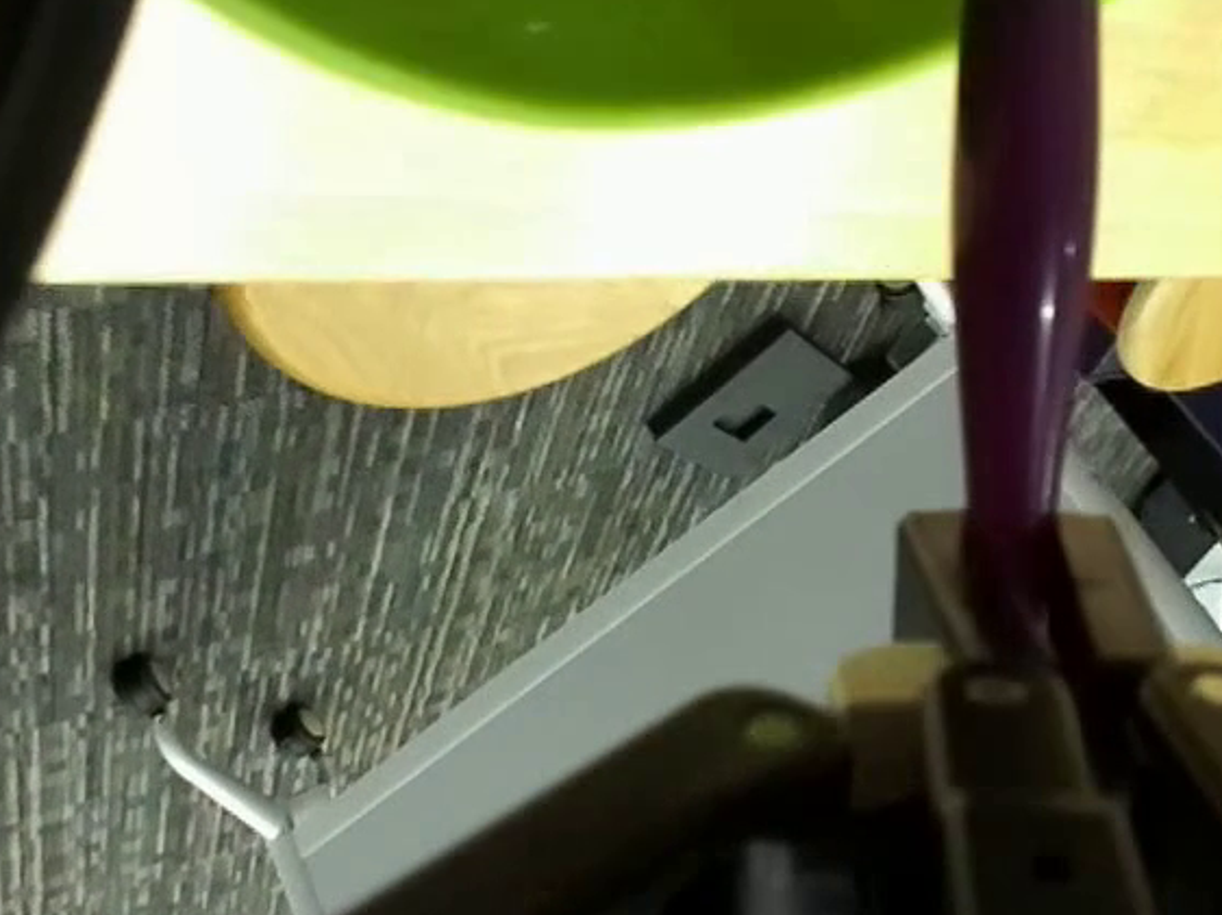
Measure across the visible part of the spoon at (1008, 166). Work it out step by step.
True size ≈ 1.3 cm
Endpoints: (955, 165), (1097, 168)
Size in pixels = √((1097 − 955)² + (168 − 165)²) = 142 px
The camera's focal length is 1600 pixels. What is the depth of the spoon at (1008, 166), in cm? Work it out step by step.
Depth = focal length × true size ÷ size in pixels = 1600 × 1.3 ÷ 142 = 14.6 cm
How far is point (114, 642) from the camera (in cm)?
206.2
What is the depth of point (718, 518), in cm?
216.3
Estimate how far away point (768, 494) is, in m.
2.140
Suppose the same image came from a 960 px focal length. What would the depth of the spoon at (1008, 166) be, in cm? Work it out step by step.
Depth = focal length × true size ÷ size in pixels = 960 × 1.3 ÷ 142 = 8.8 cm
